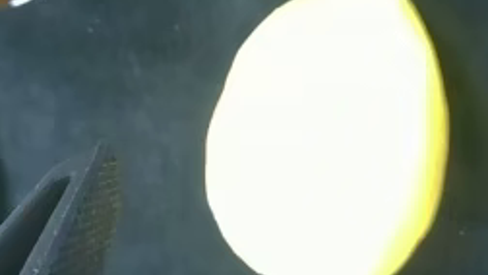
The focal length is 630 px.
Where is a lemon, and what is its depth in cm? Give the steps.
Position in the image: (332, 140)
Edges: (268, 18), (396, 274)
Apparent size = √((396 − 268)² + (274 − 18)²) = 286 px
Real size ≈ 7.3 cm
Depth = focal length × real size ÷ apparent size = 630 × 7.3 ÷ 286 = 16.1 cm
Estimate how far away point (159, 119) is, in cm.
20.5
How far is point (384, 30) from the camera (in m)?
0.149
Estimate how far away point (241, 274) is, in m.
0.223
